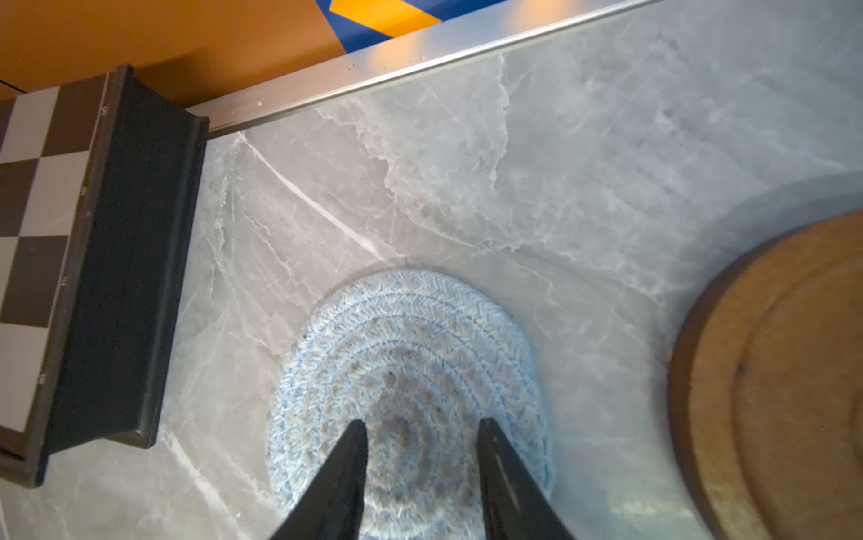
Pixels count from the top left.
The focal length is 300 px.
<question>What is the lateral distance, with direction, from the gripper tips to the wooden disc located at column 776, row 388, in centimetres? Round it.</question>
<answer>9 cm right</answer>
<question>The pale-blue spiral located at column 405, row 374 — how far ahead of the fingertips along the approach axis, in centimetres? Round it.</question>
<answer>2 cm</answer>
